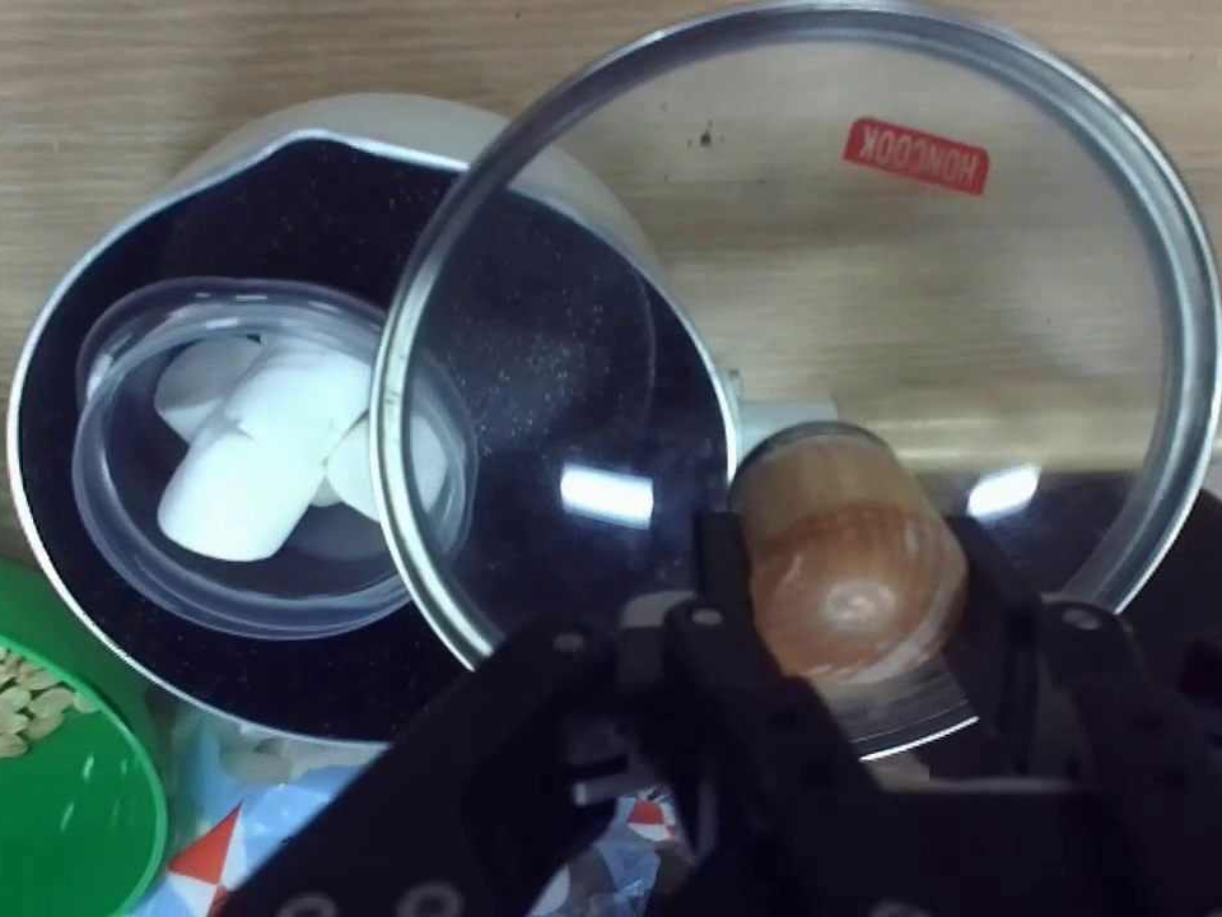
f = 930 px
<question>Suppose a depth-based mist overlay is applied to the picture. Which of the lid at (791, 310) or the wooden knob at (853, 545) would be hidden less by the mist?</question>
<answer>the wooden knob</answer>
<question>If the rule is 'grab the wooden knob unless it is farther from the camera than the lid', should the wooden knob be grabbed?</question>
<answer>yes</answer>
